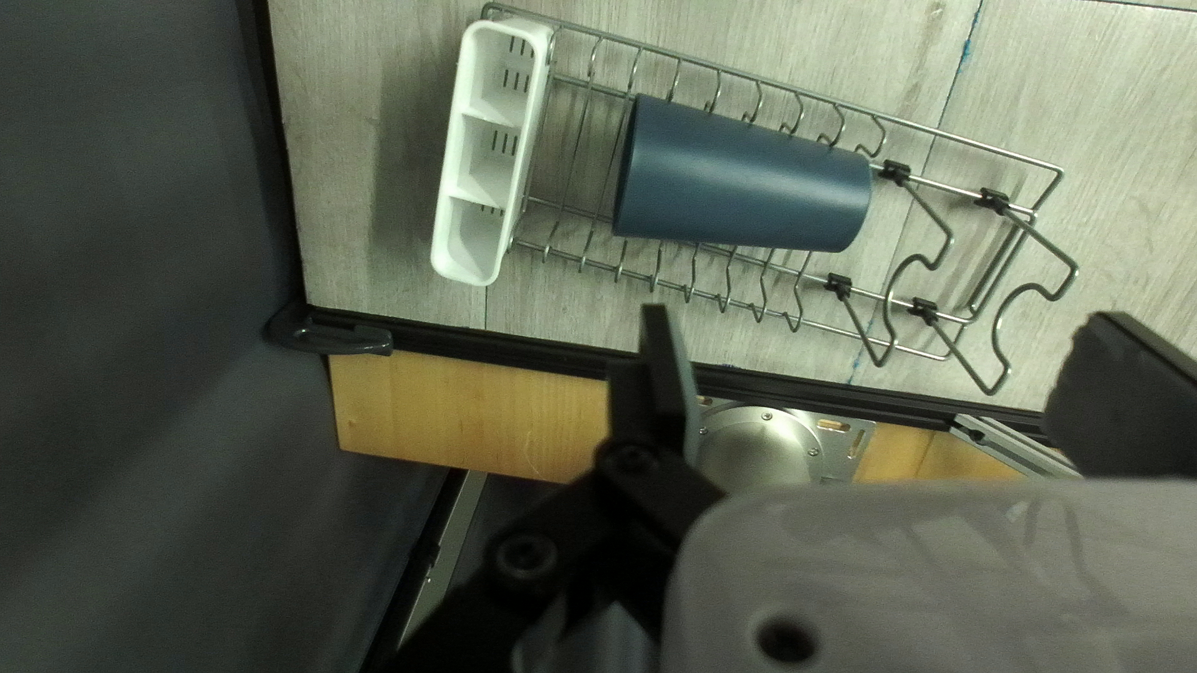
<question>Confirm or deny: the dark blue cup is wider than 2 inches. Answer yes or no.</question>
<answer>yes</answer>
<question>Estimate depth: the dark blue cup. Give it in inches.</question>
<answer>15.7</answer>
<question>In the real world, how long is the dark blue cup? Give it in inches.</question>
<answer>6.0</answer>
